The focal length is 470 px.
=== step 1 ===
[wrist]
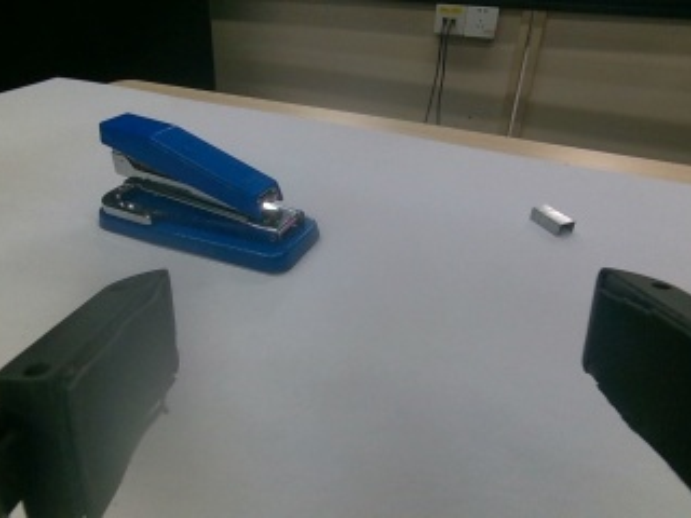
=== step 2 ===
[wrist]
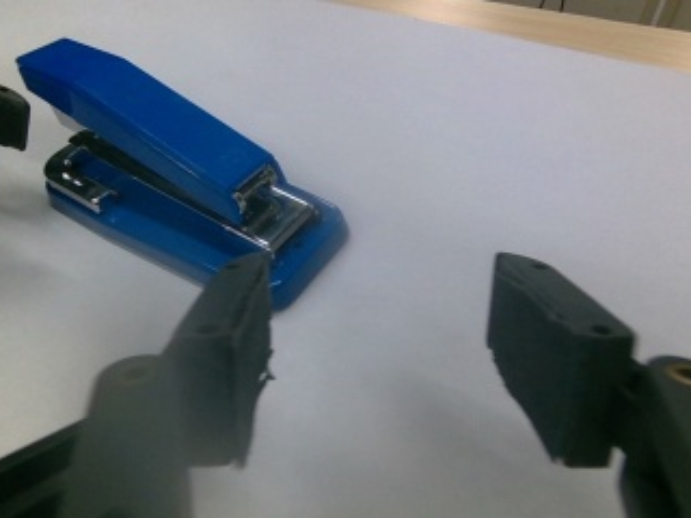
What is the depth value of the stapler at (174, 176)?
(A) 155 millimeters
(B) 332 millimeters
(A)
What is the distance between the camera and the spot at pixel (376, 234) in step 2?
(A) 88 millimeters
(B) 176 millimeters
(B)
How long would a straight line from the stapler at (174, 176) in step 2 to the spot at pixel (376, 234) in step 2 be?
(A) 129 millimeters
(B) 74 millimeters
(B)
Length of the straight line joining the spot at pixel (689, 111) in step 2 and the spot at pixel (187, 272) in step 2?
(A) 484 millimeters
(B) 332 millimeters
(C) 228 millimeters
(C)
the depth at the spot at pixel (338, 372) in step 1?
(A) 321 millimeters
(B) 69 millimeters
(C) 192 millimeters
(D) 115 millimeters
(C)
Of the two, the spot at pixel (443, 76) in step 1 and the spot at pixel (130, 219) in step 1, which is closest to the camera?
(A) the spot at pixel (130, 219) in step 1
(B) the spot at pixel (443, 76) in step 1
(A)
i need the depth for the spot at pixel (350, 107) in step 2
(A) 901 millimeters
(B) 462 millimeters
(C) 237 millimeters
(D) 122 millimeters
(C)
